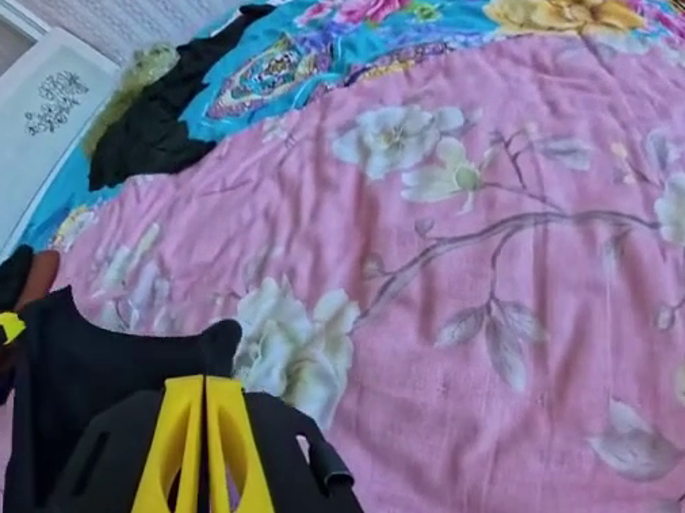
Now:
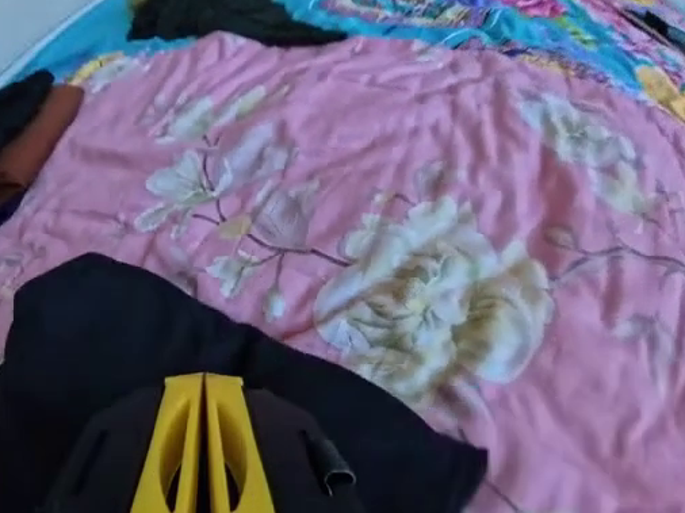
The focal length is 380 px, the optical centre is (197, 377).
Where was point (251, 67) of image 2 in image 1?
[155, 203]
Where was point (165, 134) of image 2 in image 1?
[99, 287]
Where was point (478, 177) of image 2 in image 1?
[292, 247]
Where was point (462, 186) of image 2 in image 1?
[278, 262]
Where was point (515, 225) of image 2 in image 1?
[325, 277]
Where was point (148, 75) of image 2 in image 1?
[96, 228]
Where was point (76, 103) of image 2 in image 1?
[54, 266]
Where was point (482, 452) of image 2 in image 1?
hidden
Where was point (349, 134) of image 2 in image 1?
[205, 248]
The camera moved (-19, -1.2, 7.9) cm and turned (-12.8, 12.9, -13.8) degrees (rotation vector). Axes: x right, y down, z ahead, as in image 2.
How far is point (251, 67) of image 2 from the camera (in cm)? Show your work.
Match in image 1: (155, 203)
Lens distortion: too large to triangulate
Depth ≈ 43.0 cm
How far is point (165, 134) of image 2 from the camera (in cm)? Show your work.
Match in image 1: (99, 287)
Lens distortion: too large to triangulate
Depth ≈ 42.9 cm
